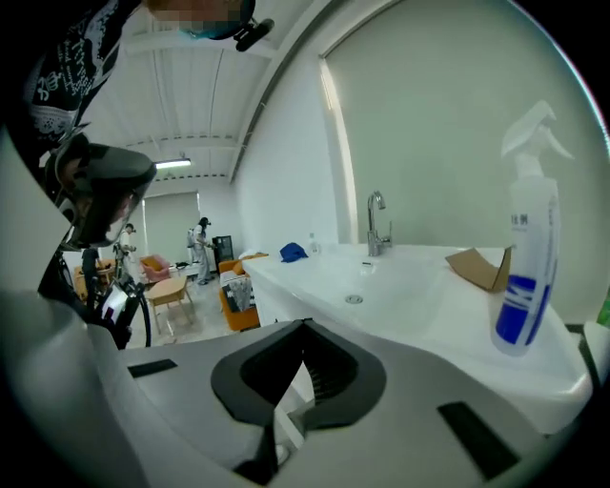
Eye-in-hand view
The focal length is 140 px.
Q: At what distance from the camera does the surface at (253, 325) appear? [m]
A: ~1.136 metres.
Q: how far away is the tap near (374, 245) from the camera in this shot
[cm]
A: ~56.8 centimetres.
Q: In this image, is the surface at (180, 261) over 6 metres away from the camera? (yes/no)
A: No.
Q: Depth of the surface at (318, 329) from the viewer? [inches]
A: ~3.6 inches.
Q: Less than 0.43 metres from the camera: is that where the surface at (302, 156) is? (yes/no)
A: No.
